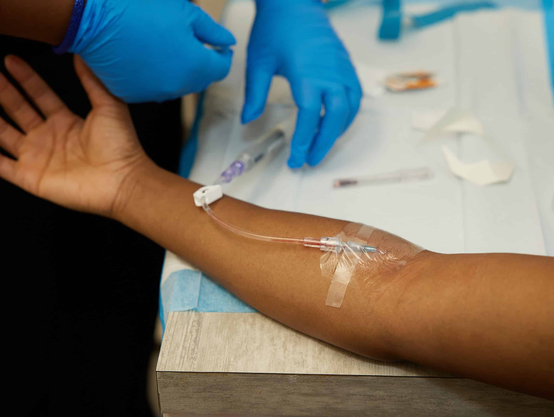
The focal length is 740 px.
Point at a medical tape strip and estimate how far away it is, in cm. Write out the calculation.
Location: (345, 261)
Edge pixels: (330, 305), (359, 223)
Size in pixels = sqrt((359 - 330)**2 + (305 - 223)**2) = 87 px
Real size ~ 6.7 cm
Depth = focal length * real size / size in pixels = 740 * 6.7 / 87 = 57.0 cm
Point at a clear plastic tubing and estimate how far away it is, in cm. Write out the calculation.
Location: (305, 241)
Edge pixels: (204, 210), (380, 251)
Size in pixels = sqrt((380 - 204)**2 + (251 - 210)**2) = 181 px
Real size ~ 14.4 cm
Depth = focal length * real size / size in pixels = 740 * 14.4 / 181 = 58.9 cm
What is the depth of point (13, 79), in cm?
73.4
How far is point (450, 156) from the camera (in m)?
0.720
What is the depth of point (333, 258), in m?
0.582
